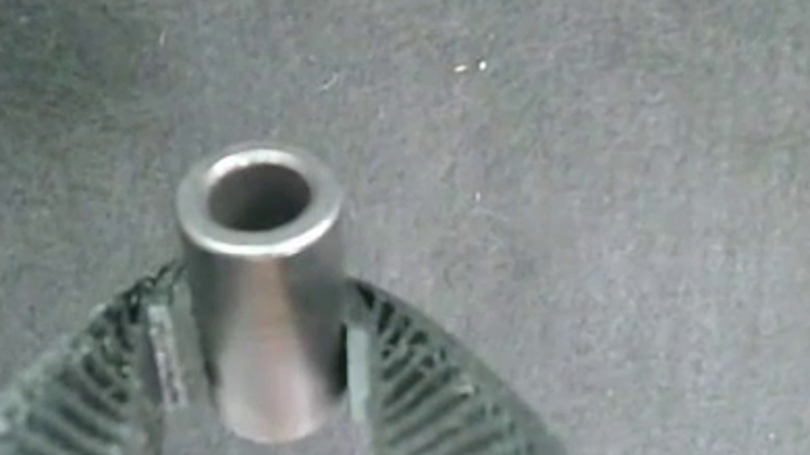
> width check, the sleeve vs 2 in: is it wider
No
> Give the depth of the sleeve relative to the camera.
4.1 in
